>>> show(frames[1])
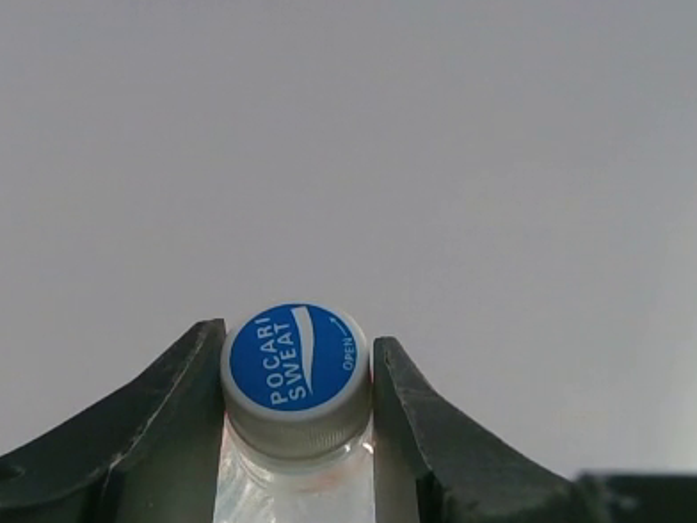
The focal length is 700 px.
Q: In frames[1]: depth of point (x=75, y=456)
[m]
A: 0.079 m
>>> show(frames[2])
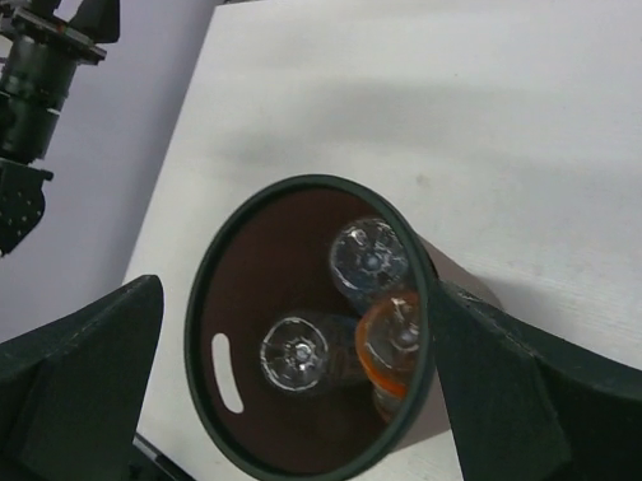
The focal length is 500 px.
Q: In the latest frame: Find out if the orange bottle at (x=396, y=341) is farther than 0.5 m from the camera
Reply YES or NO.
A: NO
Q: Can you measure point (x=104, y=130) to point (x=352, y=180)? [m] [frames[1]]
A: 0.141 m
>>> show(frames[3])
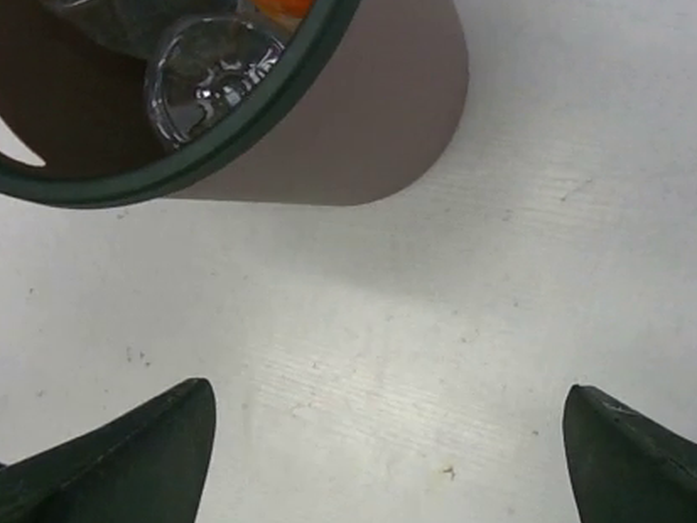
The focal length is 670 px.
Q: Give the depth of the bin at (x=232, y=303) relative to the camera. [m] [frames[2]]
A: 0.396 m
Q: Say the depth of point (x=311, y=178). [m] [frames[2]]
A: 0.332 m
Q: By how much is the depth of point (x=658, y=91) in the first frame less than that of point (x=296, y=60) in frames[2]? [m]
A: 0.354 m
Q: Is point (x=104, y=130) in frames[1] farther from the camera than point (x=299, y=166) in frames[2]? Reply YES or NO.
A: NO
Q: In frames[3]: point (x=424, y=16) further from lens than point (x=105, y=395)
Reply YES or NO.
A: NO
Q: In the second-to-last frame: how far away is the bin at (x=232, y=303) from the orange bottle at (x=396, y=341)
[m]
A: 0.140 m
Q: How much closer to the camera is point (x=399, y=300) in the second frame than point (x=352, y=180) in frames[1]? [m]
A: 0.074 m
